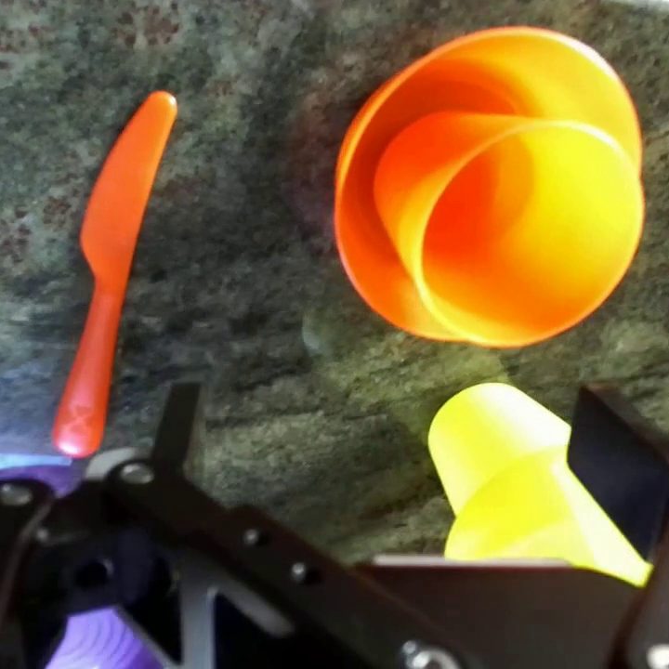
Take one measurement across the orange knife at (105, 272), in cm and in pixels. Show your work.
Actual size ≈ 16.5 cm
Opposite edges: (64, 453), (145, 99)
Size in pixels = √((145 − 64)² + (453 − 99)²) = 363 px
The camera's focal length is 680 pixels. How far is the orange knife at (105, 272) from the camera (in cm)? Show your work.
Depth = focal length × actual size ÷ size in pixels = 680 × 16.5 ÷ 363 = 30.9 cm
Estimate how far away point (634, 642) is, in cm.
7.2
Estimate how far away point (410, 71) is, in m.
0.23
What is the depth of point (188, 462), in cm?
12.6
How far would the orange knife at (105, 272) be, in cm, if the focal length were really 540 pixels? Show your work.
Depth = focal length × actual size ÷ size in pixels = 540 × 16.5 ÷ 363 = 24.5 cm
